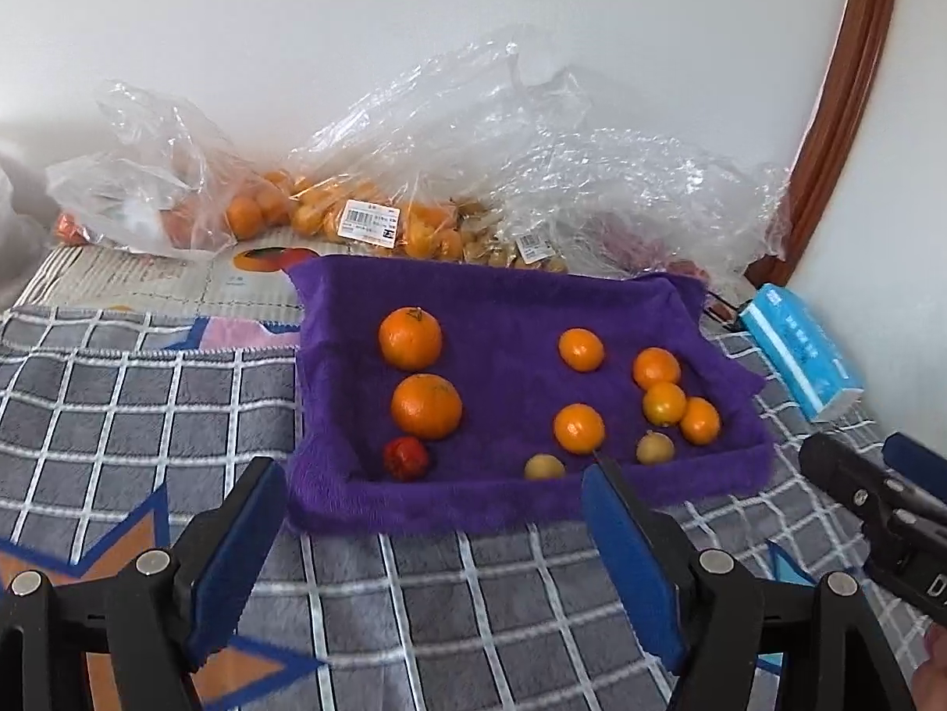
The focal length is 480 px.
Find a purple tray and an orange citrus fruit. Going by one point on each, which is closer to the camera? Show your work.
Purple tray: pixel (505, 319), depth ≈ 39.7 cm
Orange citrus fruit: pixel (427, 408), depth ≈ 27.2 cm
Comparison: 27.2 < 39.7
Answer: orange citrus fruit
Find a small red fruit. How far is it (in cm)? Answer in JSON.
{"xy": [405, 457], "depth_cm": 25.2}
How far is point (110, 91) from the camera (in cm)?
25.0
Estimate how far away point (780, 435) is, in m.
0.353
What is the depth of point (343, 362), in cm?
28.7
